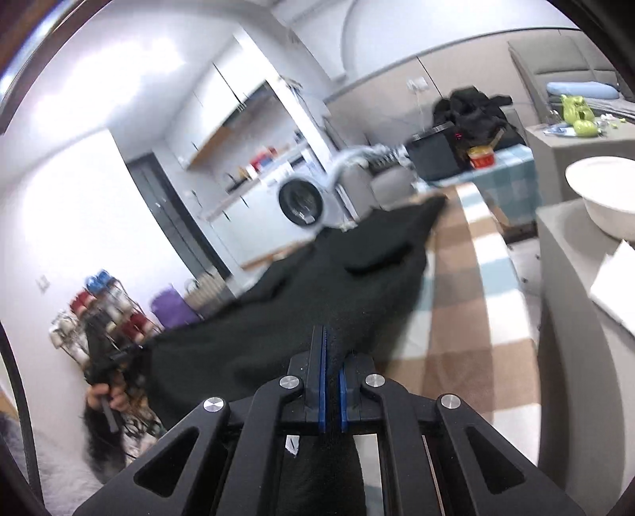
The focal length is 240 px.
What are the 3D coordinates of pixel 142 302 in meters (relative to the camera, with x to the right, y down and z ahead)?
(-1.748, 0.286, 1.790)

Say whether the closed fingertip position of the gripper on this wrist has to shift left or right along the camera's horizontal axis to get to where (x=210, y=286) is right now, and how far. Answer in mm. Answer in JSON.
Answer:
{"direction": "left", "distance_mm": 933}

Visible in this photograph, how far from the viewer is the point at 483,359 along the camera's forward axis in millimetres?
175

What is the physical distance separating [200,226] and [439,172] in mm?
3468

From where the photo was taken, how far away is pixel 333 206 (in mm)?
2284

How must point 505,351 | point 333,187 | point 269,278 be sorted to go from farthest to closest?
point 333,187
point 269,278
point 505,351

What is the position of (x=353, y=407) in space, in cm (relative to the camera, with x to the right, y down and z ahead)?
(0.9, 4.5, 7.2)

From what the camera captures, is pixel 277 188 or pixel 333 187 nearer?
pixel 333 187

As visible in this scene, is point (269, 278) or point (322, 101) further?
point (322, 101)

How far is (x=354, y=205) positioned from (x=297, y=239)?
1.022 meters

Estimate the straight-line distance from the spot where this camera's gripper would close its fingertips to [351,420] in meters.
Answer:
0.064

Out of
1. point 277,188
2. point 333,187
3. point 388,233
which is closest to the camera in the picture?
point 388,233

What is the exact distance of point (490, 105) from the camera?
0.997m

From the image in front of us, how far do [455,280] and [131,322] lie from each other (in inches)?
77.11

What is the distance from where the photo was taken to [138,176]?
101.85 inches

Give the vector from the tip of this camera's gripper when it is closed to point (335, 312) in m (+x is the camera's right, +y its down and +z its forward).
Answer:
(0.011, 0.021, 0.211)

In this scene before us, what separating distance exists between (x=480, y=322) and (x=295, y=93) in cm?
226.9

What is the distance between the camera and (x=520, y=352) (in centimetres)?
15.3

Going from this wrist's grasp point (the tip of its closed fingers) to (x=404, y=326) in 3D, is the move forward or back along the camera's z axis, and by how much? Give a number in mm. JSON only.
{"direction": "forward", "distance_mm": 142}

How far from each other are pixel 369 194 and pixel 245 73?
192.1 cm

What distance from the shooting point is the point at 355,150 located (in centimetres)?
175.3

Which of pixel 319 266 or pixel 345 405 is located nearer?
pixel 345 405

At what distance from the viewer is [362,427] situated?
0.218ft

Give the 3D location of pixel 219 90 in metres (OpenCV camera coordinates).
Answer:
(-1.266, -2.142, 2.032)

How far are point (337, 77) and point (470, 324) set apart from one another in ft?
9.150

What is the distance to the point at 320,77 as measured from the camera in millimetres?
2080

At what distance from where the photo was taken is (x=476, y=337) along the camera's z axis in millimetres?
199
